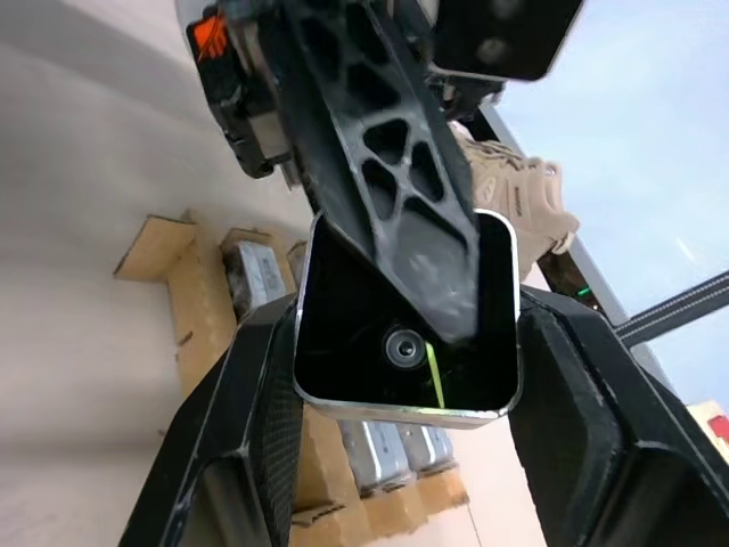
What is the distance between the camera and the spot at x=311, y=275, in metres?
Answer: About 0.089 m
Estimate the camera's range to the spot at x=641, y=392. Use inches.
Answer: About 2.4 in
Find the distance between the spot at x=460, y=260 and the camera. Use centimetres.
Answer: About 8.1 cm
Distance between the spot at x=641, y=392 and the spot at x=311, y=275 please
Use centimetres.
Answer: About 5.8 cm
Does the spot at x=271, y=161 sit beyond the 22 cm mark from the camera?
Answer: No
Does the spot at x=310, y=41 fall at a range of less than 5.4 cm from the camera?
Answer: No
